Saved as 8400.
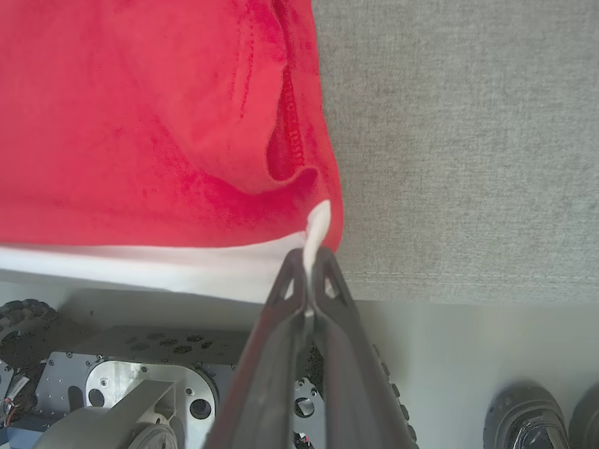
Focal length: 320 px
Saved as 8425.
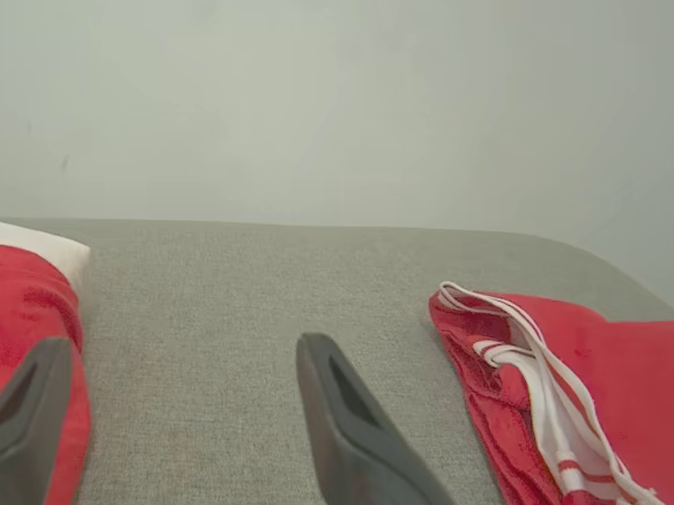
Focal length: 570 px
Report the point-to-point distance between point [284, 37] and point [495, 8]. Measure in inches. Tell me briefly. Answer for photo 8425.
Somewhere around 7.9 inches.
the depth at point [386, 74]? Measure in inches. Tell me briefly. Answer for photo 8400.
Around 5.7 inches.
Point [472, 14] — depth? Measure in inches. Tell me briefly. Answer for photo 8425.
The depth is 24.4 inches.
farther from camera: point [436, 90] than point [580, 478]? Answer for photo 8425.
Yes.
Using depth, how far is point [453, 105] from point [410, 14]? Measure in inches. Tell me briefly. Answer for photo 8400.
Somewhere around 1.8 inches.
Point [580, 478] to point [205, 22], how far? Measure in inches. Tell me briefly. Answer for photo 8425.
approx 19.8 inches
